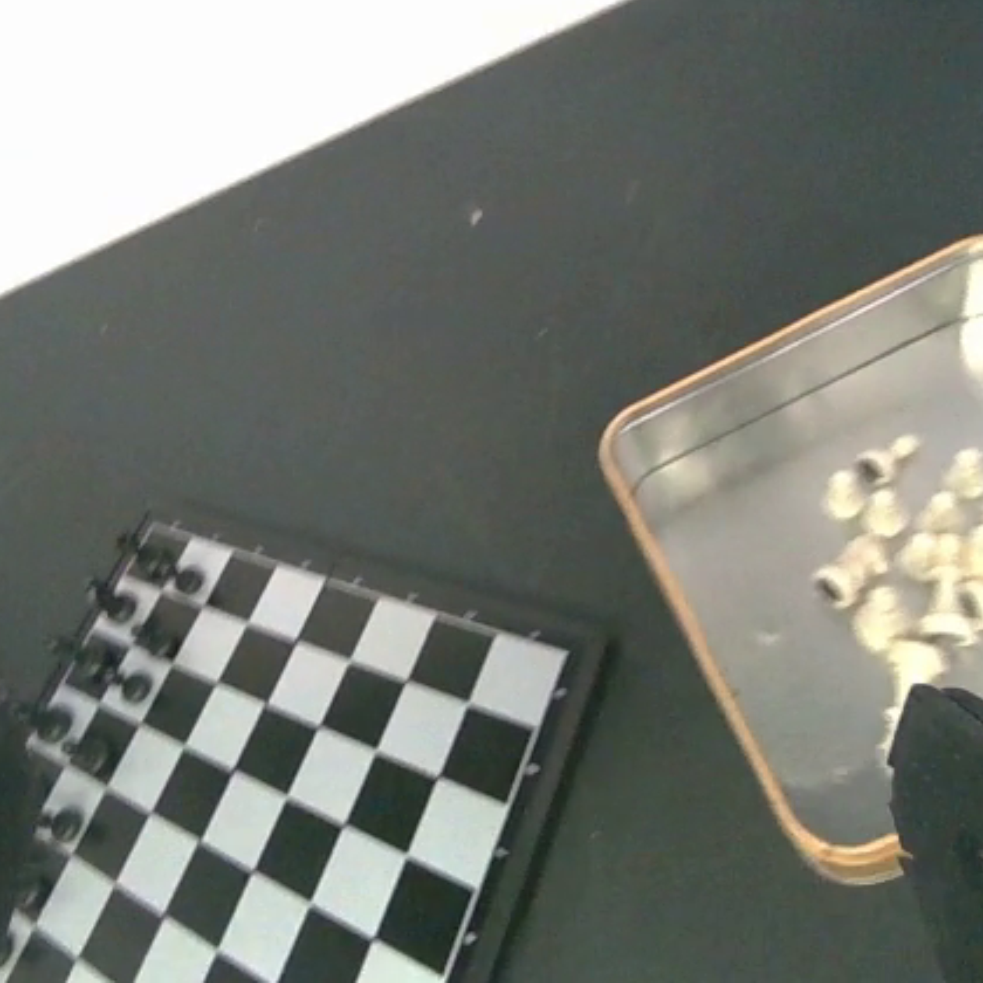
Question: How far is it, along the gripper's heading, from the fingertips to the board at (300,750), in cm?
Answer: ~22.5 centimetres.

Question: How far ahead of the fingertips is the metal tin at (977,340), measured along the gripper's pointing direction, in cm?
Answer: ~29.0 centimetres.

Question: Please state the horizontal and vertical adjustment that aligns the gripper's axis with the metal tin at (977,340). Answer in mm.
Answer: 219 millimetres to the right, then 63 millimetres down.

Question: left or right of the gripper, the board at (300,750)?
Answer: Left.

